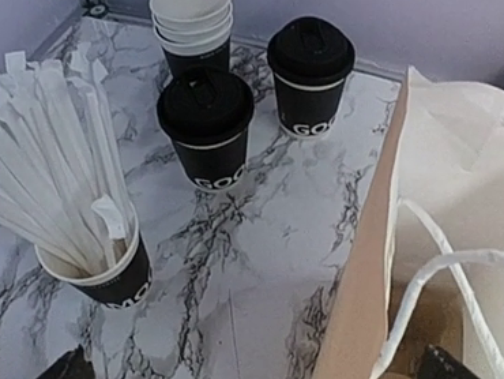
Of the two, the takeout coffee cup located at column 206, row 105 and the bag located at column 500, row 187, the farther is the takeout coffee cup.
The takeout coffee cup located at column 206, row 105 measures 78 mm across.
